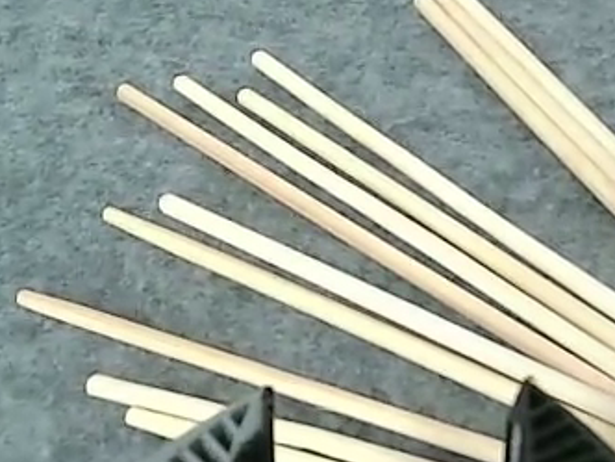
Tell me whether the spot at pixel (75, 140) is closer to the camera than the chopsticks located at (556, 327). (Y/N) N
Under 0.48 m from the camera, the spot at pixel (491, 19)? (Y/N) Y
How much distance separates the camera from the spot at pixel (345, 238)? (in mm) I'd say 217 mm.
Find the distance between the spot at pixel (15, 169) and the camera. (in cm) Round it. Around 25 cm.
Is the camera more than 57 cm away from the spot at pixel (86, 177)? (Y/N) N
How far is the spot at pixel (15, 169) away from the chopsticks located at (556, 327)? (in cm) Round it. Roughly 16 cm in a straight line.
